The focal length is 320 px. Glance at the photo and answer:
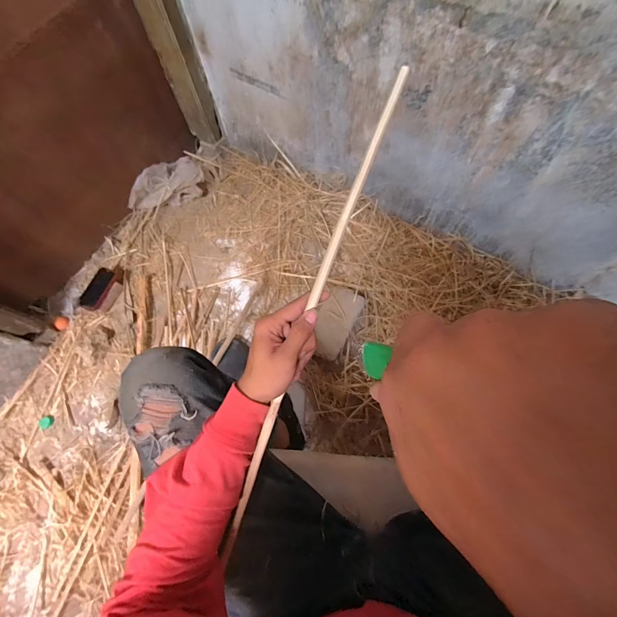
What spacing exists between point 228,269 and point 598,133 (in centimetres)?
92.4

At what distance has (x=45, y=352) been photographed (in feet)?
3.096

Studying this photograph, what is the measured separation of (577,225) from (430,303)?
1.188ft

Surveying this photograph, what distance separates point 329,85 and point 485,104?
36.2 cm

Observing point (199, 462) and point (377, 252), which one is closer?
point (199, 462)

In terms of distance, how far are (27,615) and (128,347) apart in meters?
0.640

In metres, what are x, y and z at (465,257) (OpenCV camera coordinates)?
(0.454, -0.146, 0.918)

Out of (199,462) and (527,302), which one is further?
(527,302)

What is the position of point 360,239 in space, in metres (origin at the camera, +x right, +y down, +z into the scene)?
(0.166, -0.221, 1.021)

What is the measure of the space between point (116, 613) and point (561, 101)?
945mm

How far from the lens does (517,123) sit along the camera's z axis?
0.625 meters

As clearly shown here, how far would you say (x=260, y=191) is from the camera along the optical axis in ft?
3.564

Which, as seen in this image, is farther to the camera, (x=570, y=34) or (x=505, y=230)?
(x=505, y=230)

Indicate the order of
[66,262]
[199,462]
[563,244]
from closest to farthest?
1. [199,462]
2. [563,244]
3. [66,262]

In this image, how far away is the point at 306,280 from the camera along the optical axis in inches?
38.90

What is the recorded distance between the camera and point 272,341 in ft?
1.203

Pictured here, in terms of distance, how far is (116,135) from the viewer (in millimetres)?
956

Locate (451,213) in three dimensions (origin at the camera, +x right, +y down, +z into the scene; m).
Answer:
(0.397, -0.264, 0.885)

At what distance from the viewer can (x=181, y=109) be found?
1.087m

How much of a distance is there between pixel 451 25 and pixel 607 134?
33.5 centimetres

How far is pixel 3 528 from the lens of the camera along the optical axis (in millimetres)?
797

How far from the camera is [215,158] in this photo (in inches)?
46.60

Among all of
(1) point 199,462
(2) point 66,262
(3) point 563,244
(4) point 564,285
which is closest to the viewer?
(1) point 199,462
